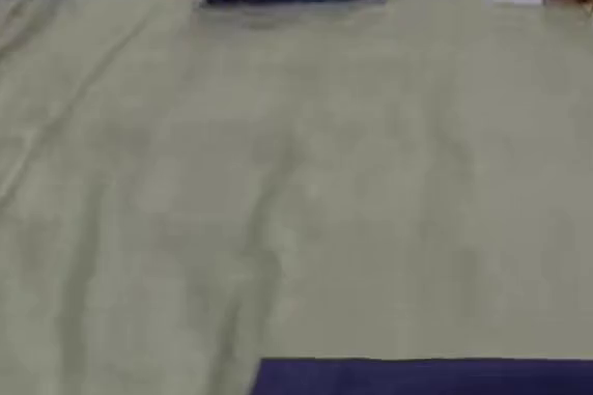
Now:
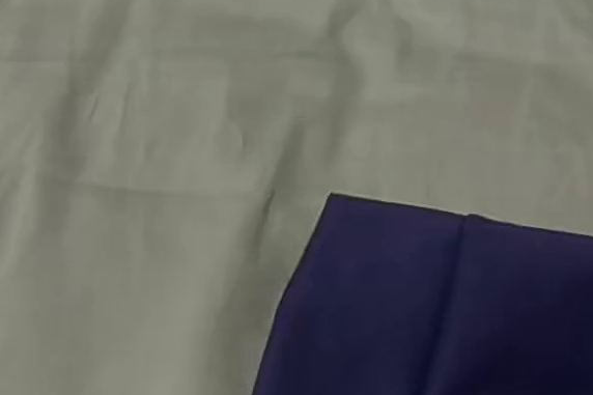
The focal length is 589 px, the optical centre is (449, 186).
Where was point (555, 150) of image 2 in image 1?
[434, 293]
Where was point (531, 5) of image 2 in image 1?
[415, 172]
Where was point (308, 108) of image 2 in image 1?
[246, 291]
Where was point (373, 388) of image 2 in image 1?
out of view
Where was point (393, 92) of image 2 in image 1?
[308, 269]
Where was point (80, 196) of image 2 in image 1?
[91, 377]
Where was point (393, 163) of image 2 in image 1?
[312, 324]
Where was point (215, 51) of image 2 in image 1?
[173, 254]
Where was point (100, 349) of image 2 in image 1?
out of view
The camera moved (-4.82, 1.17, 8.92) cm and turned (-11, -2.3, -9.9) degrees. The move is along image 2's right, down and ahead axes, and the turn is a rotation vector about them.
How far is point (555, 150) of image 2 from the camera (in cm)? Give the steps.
Same point in image 1: (434, 293)
Lens distortion: small
Without the rotation = (434, 293) rotated by (11, 2.3, 9.9) degrees = (449, 177)
Parallax in x = 449 − 555 = -106 px
Pixels from centre = 449 − 449 = 0 px
Depth = (focal length × move right − pixels from centre × move ahead) ÷ parallax = (589 × (-4.82) − 0 × 8.92) ÷ (-106) = (-2838.98 − 0) ÷ (-106) = -2838.98 ÷ (-106) = 26.8 cm
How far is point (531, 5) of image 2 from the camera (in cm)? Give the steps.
Same point in image 1: (415, 172)
Lens distortion: too large to triangulate
Depth ≈ 34.6 cm
